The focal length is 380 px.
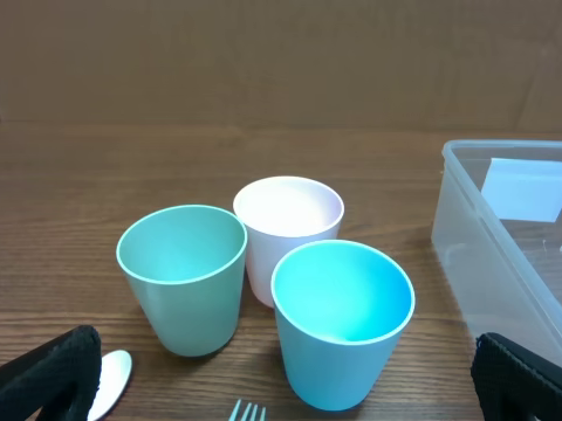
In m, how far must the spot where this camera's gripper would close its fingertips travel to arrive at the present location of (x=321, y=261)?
0.147

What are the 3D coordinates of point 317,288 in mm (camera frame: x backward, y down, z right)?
(-249, 51, 24)

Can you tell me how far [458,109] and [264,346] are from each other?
0.485 metres

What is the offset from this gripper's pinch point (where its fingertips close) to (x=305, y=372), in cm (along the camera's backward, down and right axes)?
(-11.5, 5.6, 1.2)

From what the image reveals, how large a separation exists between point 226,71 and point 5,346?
1.372 feet

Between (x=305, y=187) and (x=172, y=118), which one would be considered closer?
(x=305, y=187)

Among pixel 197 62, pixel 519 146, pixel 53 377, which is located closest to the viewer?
pixel 53 377

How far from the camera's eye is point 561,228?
358 millimetres

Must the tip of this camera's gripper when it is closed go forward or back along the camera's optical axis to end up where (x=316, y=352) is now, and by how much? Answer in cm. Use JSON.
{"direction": "forward", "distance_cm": 9.2}

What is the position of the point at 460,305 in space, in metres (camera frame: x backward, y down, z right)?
(-0.298, 0.076, 0.143)

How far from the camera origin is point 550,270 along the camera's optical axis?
0.335 m

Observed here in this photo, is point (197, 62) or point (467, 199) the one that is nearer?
point (467, 199)

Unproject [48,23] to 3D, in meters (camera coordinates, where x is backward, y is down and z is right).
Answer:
(-0.508, -0.248, -0.308)

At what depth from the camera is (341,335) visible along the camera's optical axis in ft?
0.864

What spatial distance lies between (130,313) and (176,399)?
0.084 meters

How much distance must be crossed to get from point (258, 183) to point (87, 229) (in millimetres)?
195

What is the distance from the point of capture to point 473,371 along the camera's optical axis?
0.095m

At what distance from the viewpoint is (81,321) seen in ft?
0.939

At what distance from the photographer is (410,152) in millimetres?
527

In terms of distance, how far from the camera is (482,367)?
0.090 m

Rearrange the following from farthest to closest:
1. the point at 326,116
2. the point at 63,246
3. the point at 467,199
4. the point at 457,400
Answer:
the point at 326,116 > the point at 63,246 > the point at 467,199 > the point at 457,400

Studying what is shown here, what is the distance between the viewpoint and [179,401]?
237 mm

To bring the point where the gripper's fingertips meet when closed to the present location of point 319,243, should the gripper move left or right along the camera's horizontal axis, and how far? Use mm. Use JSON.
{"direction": "right", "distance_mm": 22}

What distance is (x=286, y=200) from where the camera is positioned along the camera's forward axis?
0.301m

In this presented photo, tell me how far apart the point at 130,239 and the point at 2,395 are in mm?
183

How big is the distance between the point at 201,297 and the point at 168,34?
1.402 ft

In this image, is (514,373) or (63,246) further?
(63,246)
